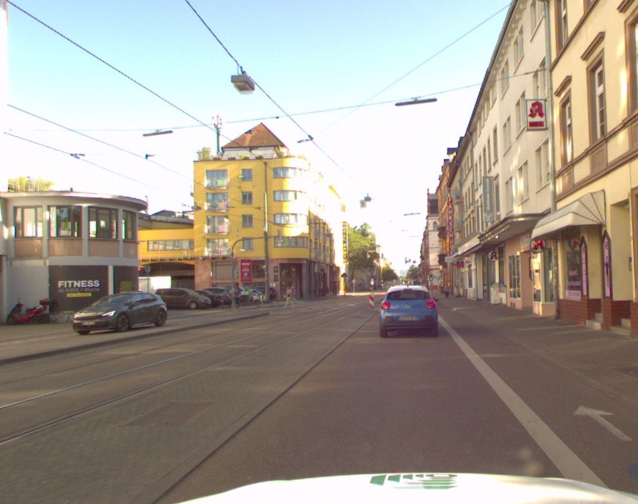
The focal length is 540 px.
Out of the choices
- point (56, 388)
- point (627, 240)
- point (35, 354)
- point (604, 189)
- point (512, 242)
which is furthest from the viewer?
point (512, 242)

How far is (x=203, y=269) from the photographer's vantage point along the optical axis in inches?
2642

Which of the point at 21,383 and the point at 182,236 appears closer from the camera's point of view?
the point at 21,383

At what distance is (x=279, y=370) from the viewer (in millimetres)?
9753

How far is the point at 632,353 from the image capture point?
367 inches

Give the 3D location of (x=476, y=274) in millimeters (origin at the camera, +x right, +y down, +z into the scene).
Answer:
(13127, 1856, 42476)

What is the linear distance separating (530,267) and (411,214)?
28450mm

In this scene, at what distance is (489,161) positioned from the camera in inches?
1307

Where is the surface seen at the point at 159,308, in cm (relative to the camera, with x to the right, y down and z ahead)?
(-664, 245, 2469)

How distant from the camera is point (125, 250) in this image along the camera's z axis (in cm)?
3192

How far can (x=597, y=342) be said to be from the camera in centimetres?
1117

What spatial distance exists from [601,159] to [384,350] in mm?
7683

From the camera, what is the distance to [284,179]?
65712 millimetres

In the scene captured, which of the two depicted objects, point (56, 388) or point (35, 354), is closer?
point (56, 388)

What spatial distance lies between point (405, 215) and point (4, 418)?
153 feet

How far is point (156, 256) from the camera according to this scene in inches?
2730

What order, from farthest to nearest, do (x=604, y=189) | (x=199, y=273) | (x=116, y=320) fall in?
(x=199, y=273) > (x=116, y=320) > (x=604, y=189)

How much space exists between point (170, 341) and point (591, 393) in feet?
46.9

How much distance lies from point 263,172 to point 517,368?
59711 millimetres

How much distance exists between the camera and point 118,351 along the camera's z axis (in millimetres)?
15720

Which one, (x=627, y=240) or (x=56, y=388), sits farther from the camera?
(x=627, y=240)

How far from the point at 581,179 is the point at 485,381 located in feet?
32.1

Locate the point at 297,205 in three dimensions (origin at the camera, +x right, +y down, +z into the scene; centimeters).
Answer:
(-201, -543, 6576)
